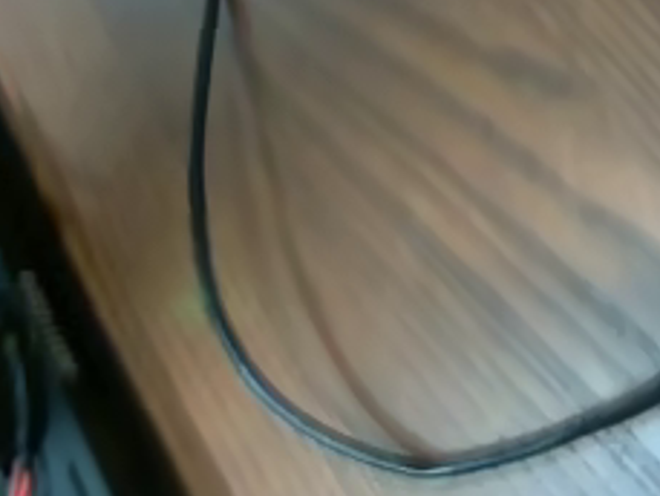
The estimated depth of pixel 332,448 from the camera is 269 mm.
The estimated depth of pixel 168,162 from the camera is 317 mm.
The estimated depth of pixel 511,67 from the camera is 210 mm.
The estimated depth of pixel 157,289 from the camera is 330 mm.
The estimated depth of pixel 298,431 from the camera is 277 mm.
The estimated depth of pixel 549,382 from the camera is 211 mm.
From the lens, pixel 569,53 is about 198 mm away.
